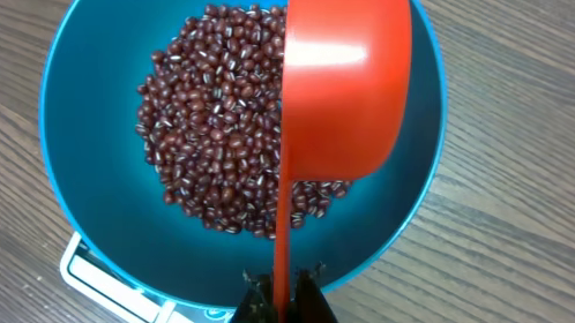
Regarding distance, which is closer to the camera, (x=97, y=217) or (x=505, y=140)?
(x=97, y=217)

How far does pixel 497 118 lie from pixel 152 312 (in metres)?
0.251

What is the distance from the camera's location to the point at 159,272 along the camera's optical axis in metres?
0.158

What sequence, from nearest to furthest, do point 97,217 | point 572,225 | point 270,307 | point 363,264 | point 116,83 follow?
1. point 270,307
2. point 363,264
3. point 97,217
4. point 116,83
5. point 572,225

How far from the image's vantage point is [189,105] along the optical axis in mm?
196

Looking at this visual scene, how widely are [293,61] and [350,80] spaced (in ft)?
0.047

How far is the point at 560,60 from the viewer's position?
241 millimetres

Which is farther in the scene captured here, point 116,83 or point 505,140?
point 505,140

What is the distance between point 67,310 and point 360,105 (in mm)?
258

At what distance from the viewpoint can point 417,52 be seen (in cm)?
15.1

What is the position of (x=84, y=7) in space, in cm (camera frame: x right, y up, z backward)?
(-8.7, 6.7, -16.2)

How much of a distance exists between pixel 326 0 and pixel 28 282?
0.278m

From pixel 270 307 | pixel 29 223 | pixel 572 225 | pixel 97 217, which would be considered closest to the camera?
pixel 270 307

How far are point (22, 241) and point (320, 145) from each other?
0.259 metres

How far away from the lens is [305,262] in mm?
178

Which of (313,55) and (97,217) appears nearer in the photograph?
(313,55)

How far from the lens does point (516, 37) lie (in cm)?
24.4

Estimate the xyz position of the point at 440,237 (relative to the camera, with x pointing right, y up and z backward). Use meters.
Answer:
(0.098, -0.048, -0.238)

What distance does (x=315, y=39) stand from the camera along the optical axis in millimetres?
89

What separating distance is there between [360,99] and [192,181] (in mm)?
129

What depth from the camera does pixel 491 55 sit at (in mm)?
245

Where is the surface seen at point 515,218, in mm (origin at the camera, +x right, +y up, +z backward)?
(145, -36, -235)

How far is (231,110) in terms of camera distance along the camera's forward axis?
195 mm
